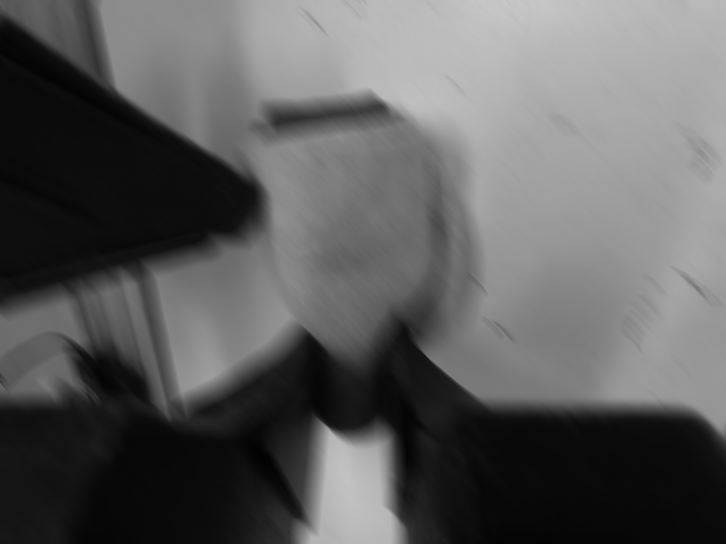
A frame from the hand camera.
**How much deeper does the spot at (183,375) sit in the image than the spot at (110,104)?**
0.168 metres

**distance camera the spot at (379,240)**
0.112 metres

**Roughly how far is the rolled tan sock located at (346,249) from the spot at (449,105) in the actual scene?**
0.048 metres

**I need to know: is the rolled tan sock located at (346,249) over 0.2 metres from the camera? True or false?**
false

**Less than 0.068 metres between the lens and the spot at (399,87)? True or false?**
false

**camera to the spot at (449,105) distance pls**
0.119 metres

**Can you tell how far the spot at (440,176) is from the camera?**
0.124 metres

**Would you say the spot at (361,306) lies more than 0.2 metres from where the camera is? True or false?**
false

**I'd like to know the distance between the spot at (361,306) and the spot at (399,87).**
0.062 metres

